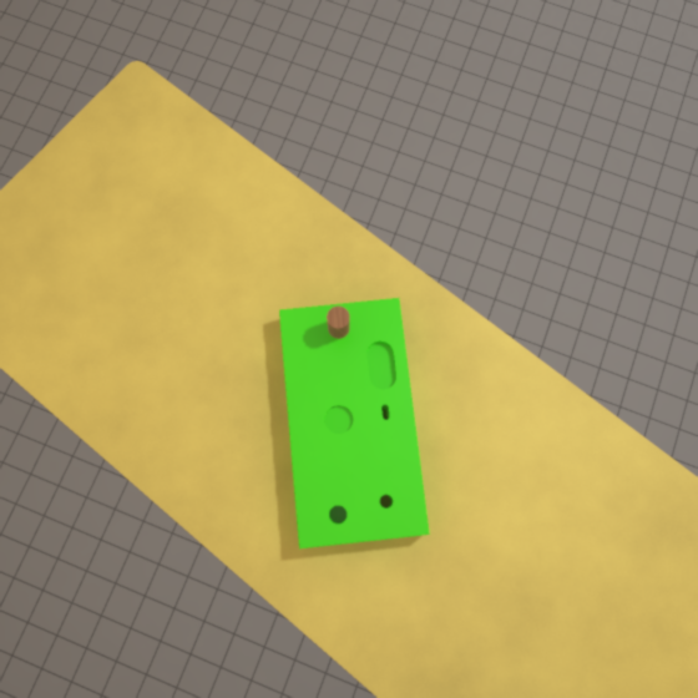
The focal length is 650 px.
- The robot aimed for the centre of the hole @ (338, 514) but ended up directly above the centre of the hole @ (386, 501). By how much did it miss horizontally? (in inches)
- Around 1.1 inches
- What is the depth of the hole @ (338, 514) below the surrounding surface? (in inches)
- Around 0.7 inches
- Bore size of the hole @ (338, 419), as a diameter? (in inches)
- Around 0.7 inches
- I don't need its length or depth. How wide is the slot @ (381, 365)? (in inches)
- Around 0.6 inches
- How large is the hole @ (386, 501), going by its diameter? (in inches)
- Around 0.3 inches
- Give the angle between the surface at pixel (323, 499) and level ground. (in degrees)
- Around 0 degrees
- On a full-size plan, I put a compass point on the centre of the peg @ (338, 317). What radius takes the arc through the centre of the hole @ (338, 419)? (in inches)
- Around 2.2 inches
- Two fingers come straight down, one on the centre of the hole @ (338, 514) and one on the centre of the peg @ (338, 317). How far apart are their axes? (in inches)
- Around 4.3 inches
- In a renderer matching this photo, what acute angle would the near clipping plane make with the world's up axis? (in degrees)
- Around 77 degrees
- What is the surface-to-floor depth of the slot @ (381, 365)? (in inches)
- Around 0.2 inches
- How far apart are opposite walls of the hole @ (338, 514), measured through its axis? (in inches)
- Around 0.4 inches
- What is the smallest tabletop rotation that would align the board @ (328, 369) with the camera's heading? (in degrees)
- Around 6 degrees
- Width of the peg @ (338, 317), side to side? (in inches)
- Around 0.5 inches
